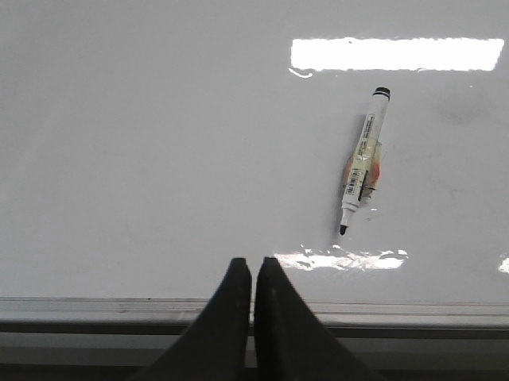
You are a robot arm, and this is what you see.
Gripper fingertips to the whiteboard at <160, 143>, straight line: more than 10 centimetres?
yes
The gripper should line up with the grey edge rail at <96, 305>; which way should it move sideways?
left
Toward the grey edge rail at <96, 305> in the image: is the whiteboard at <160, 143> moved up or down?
down
